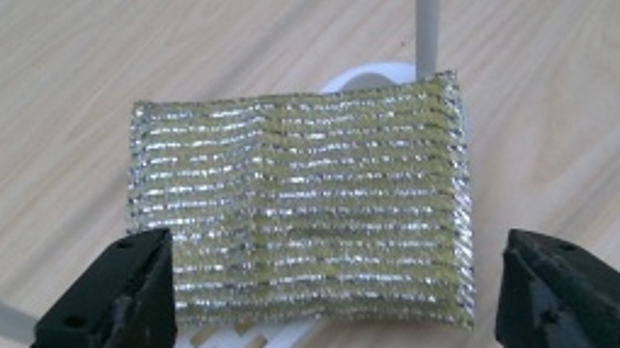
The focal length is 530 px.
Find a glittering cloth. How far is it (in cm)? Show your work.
Position in the image: (305, 188)
Edge pixels: (129, 210), (467, 199)
Size in pixels = sqrt((467 - 129)**2 + (210 - 199)**2) = 338 px
Actual size ~ 12.1 cm
Depth = focal length * actual size / size in pixels = 530 * 12.1 / 338 = 19.0 cm
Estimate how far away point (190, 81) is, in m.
0.264
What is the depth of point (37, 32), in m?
0.299
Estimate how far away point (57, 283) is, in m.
0.238
